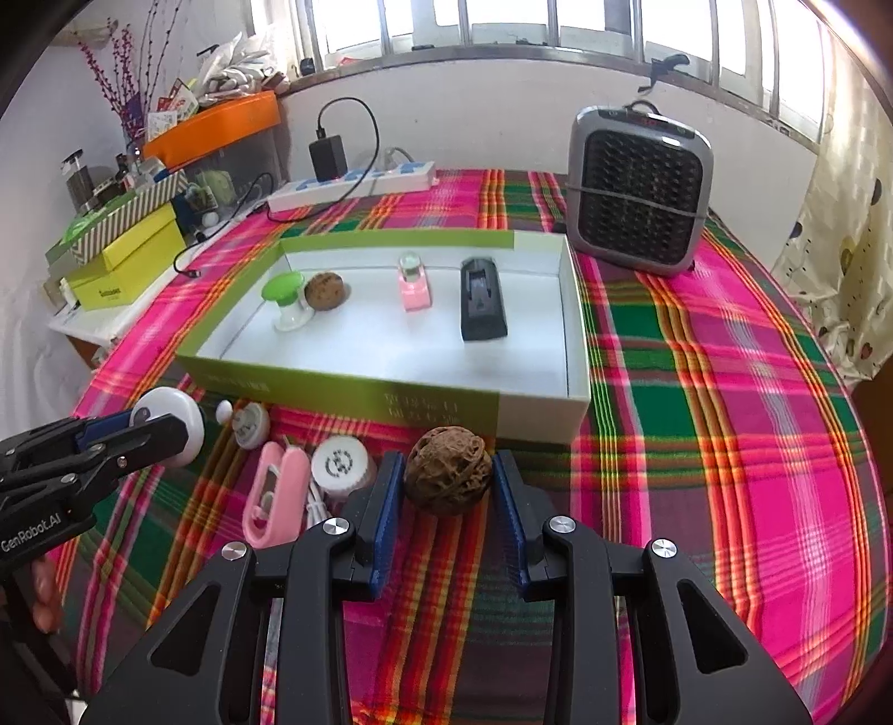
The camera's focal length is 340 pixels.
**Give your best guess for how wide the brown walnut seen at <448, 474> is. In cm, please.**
about 2.8 cm

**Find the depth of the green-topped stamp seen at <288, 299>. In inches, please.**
about 8.4 in

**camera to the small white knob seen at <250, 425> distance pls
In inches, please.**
about 6.2 in

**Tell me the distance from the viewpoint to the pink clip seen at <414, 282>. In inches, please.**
about 8.5 in

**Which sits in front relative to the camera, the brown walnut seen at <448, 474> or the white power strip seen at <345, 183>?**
the brown walnut

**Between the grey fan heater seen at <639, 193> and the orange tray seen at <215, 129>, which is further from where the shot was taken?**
the orange tray

